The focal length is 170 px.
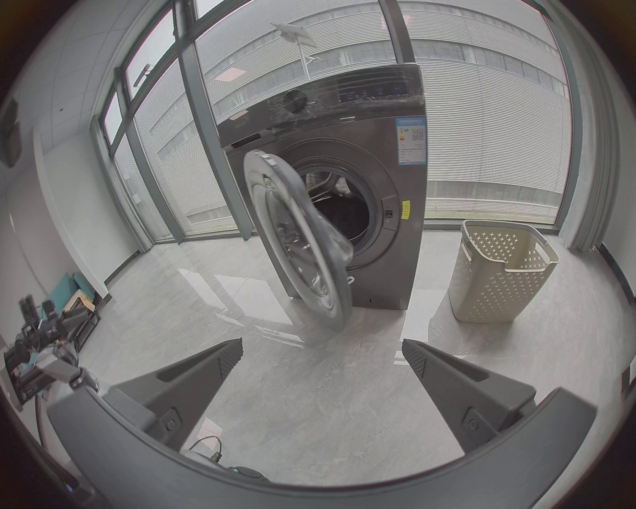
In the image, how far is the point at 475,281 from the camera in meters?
0.444

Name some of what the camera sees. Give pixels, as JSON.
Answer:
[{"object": "basket", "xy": [501, 278]}]

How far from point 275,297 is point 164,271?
5.384ft

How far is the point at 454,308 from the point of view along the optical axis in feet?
1.930

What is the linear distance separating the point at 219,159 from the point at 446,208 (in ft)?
5.924

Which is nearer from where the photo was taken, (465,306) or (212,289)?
(465,306)

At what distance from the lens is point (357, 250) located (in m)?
0.568

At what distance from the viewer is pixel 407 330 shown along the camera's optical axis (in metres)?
0.619

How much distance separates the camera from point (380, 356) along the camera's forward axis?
1.856ft

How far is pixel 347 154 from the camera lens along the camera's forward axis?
389 millimetres

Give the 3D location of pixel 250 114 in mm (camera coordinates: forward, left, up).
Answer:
(374, 187, 386)

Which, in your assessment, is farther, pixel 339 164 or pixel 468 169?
pixel 468 169

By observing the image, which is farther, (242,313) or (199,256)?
(199,256)

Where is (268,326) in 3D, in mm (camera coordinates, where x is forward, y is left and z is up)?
(780, 243, -354)

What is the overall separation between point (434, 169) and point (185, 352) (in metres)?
1.824

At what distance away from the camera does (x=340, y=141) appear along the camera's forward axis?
0.370m

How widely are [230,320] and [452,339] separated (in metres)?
1.066

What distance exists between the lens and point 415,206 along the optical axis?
1.342ft
